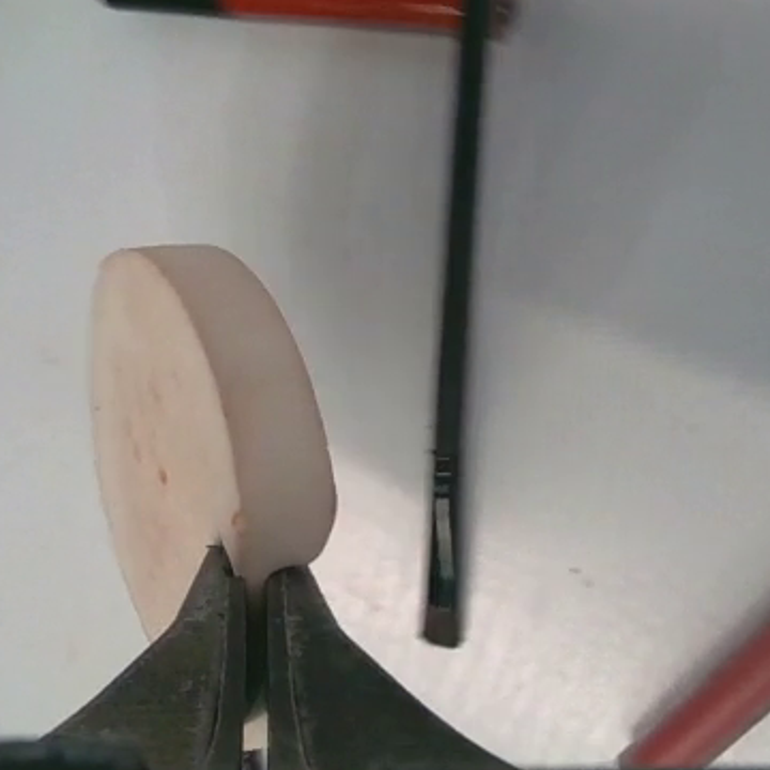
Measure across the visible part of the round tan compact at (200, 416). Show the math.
Physical size ~ 5.0 cm
Endpoints: (158, 247), (240, 575)
Size in pixels = sqrt((240 - 158)**2 + (575 - 247)**2) = 338 px
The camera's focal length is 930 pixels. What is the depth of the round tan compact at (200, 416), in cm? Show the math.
Distance from the camera = focal length * physical size / size in pixels = 930 * 5.0 / 338 = 13.8 cm
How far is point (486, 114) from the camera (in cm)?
19.0
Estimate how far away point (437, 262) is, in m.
0.202
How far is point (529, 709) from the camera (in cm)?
21.2
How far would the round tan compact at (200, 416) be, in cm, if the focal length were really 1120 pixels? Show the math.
Distance from the camera = focal length * physical size / size in pixels = 1120 * 5.0 / 338 = 16.6 cm
